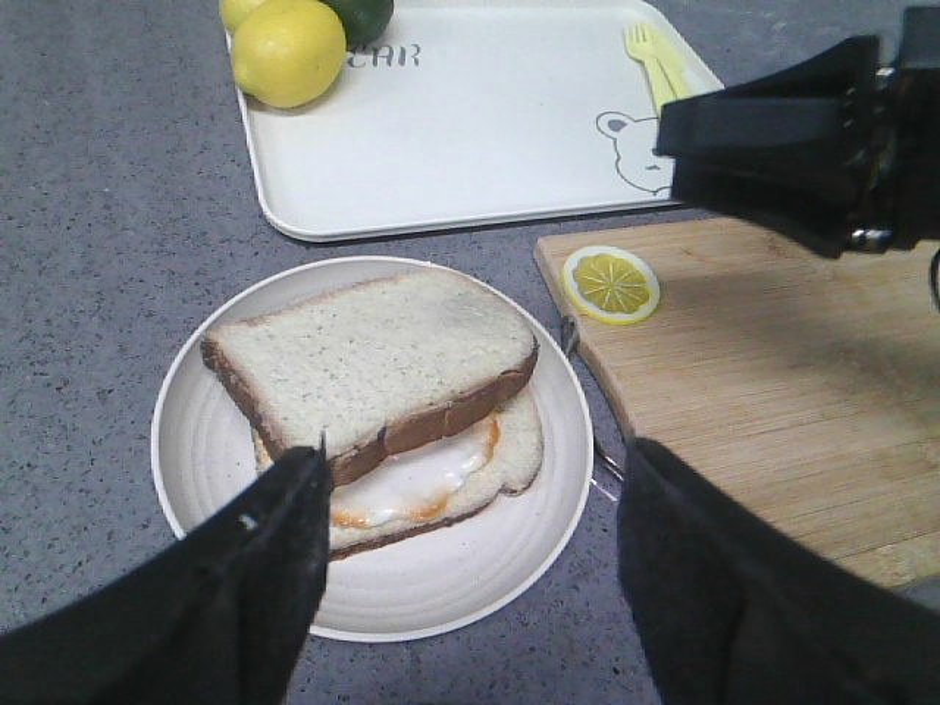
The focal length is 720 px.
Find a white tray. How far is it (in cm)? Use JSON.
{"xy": [464, 121], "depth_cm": 53.0}
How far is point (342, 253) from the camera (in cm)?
42.7
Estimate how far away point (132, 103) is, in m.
0.480
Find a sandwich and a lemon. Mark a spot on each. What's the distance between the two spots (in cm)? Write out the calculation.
Sandwich: pixel (406, 367), depth: about 32.4 cm
Lemon: pixel (608, 282), depth: about 42.1 cm
Difference in the image plane: about 11.8 cm
Depth difference = 42.1 - 32.4 = 9.7 cm
Distance = sqrt(difference in the image plane^2 + depth difference^2) = sqrt(11.8^2 + 9.7^2) = 15.3 cm
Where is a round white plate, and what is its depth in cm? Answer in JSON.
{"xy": [438, 580], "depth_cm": 31.1}
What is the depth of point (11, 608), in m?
0.281
